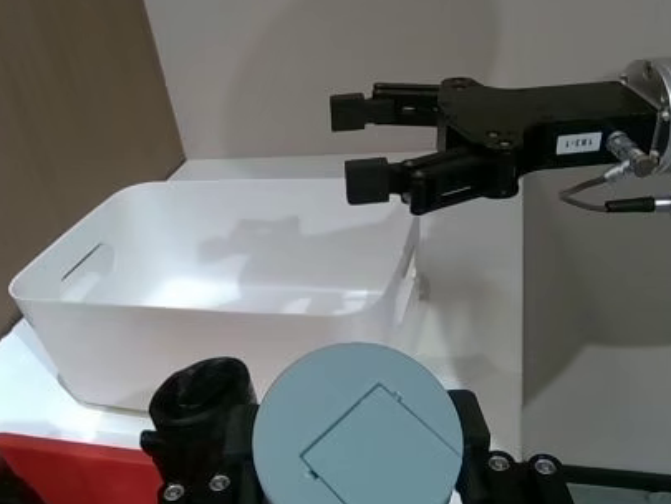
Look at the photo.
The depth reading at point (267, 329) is 0.427 m.
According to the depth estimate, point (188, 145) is 0.956 m from the camera.
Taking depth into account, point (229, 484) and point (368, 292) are 0.477 m apart.
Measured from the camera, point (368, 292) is 0.632 m away.
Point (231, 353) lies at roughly 0.452 m from the camera.
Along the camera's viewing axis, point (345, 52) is 0.823 m out.
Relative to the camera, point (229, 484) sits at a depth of 0.158 m.
